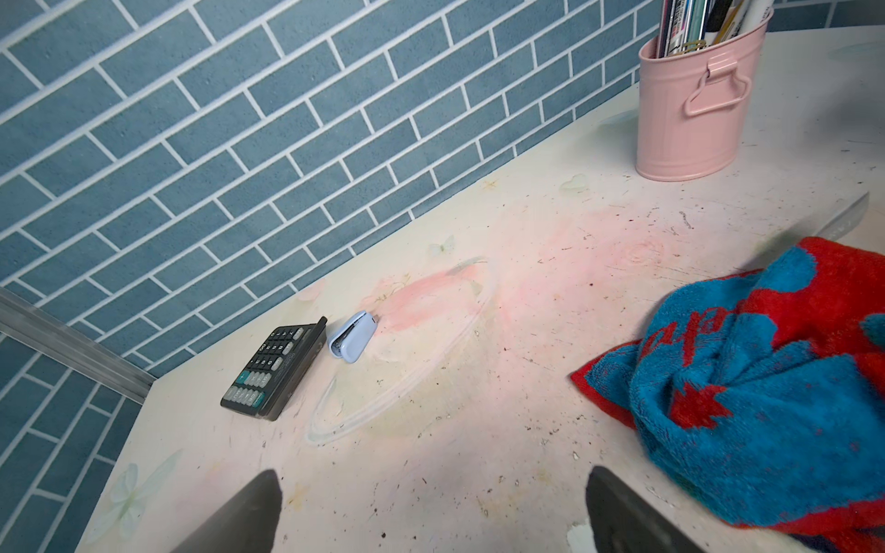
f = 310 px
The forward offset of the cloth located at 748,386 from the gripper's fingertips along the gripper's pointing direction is 60 millimeters.
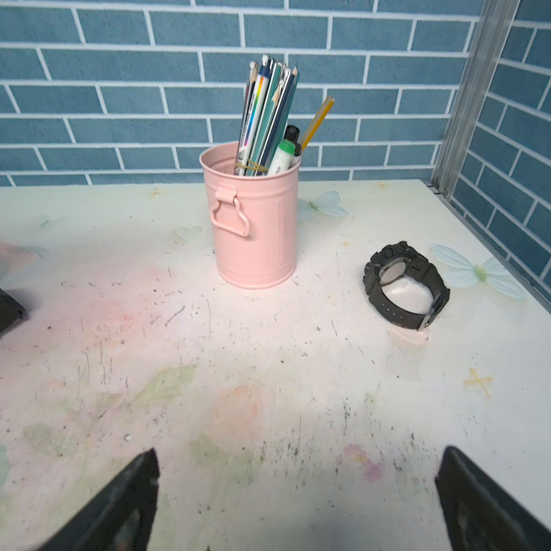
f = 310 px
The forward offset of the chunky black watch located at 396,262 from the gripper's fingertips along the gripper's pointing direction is 236 millimeters.
